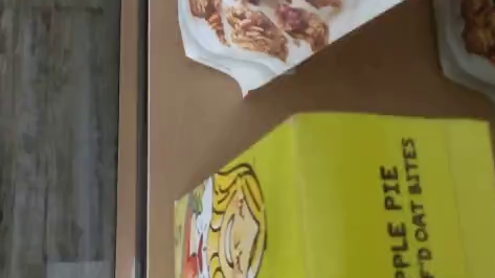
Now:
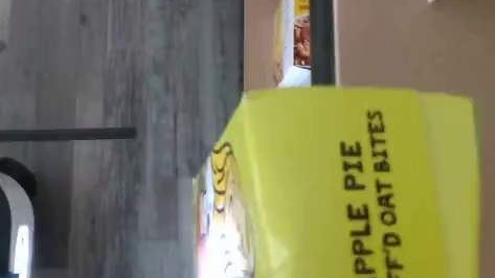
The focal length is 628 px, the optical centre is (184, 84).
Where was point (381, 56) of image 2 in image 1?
[195, 153]
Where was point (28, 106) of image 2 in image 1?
out of view
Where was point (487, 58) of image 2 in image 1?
hidden
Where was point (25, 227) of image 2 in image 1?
out of view
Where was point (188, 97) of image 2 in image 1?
[61, 176]
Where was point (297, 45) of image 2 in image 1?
hidden
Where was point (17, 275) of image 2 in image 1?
out of view
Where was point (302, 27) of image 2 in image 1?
hidden
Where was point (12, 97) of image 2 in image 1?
out of view
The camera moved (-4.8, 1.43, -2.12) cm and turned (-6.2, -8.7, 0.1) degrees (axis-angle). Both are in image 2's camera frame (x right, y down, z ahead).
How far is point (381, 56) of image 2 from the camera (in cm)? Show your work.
Same point in image 1: (195, 153)
Lens distortion: small
Corrected for the turn = (195, 153) rotated by (6.2, 8.7, -0.1) degrees = (291, 85)
Disparity in x = 291 - 381 = -90 px
Pixels from centre = 291 - 184 = 107 px
Depth = (focal length * move right - pixels from centre * move ahead) / disparity = (628 * (-4.8) - 107 * (-2.12)) / (-90) = (-3014.4 - (-226.84)) / (-90) = -2787.56 / (-90) = 31.0 cm
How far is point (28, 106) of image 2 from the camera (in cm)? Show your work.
Same point in image 1: out of view, so can't triangulate
Estimated depth ≈ 105.4 cm
